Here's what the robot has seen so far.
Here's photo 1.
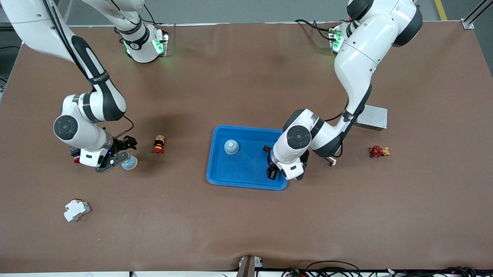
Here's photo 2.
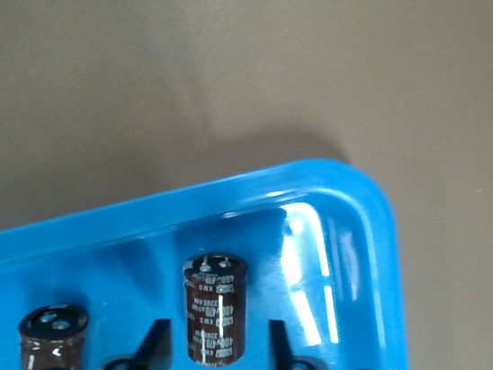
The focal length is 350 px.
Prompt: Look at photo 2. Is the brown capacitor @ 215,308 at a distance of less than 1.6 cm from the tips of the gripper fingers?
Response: No

